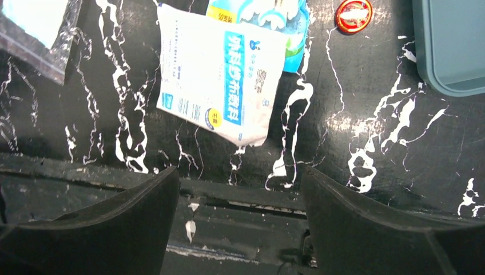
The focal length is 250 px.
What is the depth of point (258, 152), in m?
0.245
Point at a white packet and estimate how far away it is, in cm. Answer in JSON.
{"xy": [218, 86], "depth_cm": 20.4}
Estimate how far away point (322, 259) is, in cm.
11.0
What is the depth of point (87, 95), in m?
0.264
